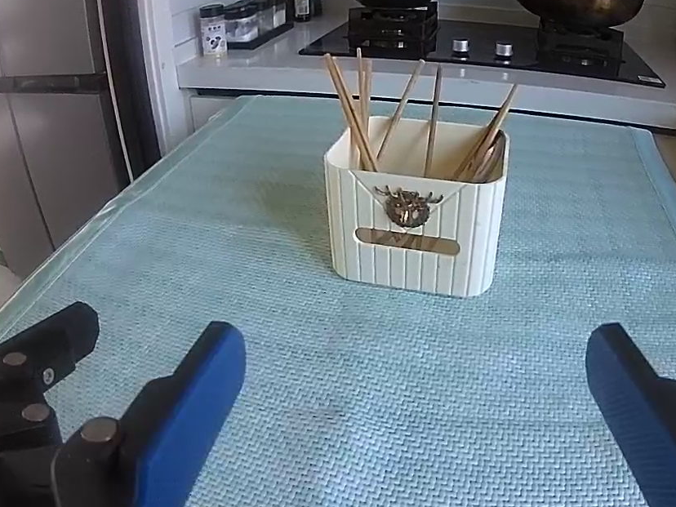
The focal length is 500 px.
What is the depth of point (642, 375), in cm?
9.2
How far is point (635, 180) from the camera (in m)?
0.672
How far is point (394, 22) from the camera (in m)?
1.076
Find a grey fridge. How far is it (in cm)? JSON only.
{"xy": [20, 21], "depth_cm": 89.4}
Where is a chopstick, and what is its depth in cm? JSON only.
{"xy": [364, 150], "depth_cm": 49.8}
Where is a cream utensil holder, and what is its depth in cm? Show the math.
Position in the image: (401, 228)
Endpoints: (326, 194), (501, 214)
Span in the image = sqrt((501 - 326)^2 + (214 - 194)^2) = 176 px
Physical span: about 15.3 cm
Depth = focal length * physical span / span in the image = 500 * 15.3 / 176 = 43.5 cm
